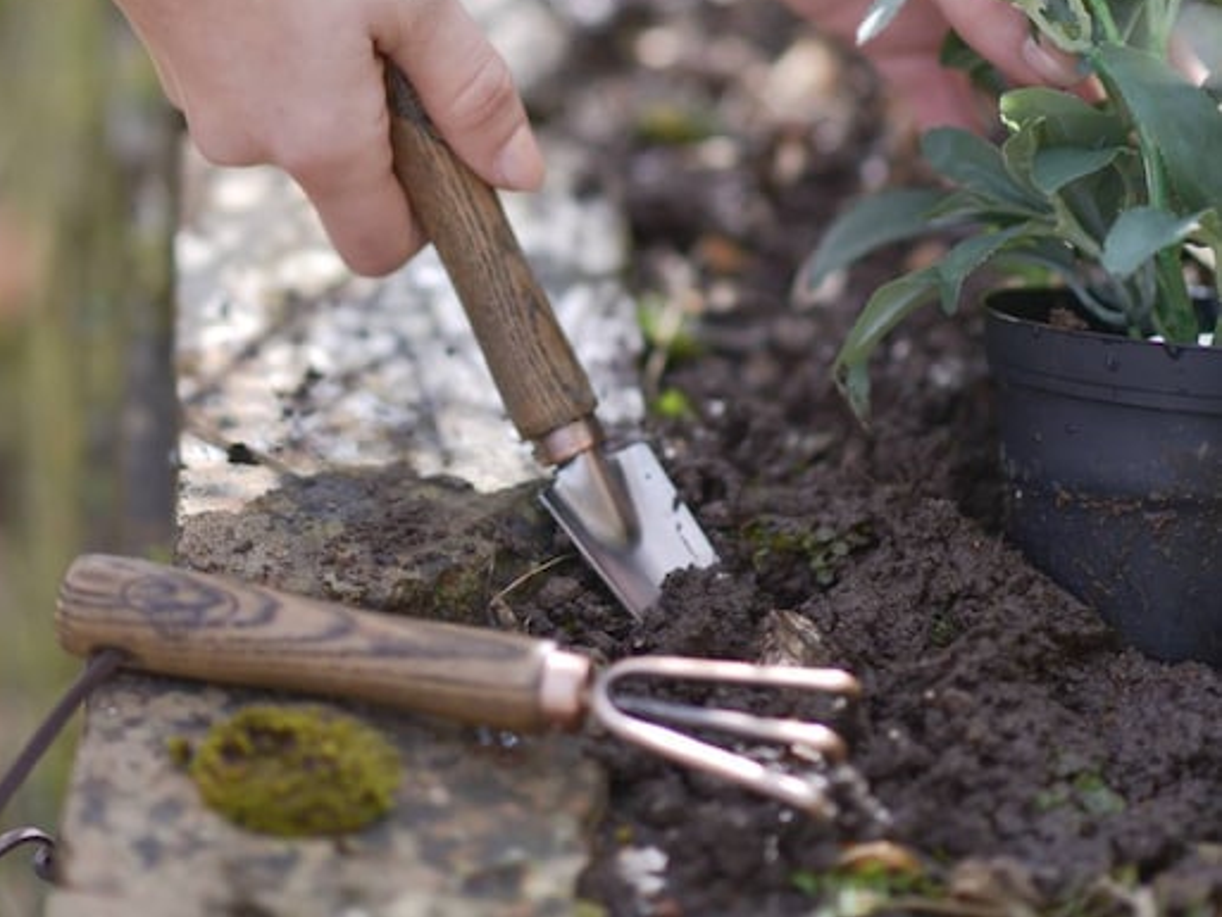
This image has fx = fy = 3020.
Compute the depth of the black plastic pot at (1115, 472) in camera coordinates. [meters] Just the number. 0.766
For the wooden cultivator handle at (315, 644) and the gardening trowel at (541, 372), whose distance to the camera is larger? gardening trowel
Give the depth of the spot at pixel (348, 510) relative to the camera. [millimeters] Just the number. 827
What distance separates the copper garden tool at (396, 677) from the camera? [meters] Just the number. 0.693
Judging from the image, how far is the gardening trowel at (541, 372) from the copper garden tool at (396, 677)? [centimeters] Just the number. 13.8
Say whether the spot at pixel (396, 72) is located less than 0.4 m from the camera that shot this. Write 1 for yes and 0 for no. 0
